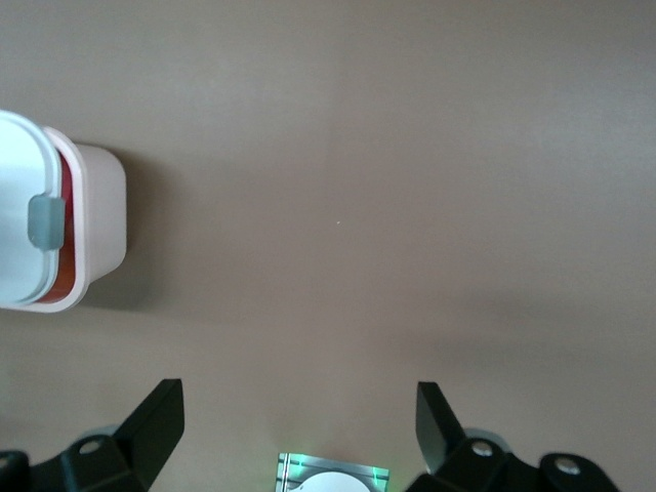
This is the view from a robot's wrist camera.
estimated width of the clip = 4 cm
the clip maximum length = 7 cm
the lid depth = 47 cm
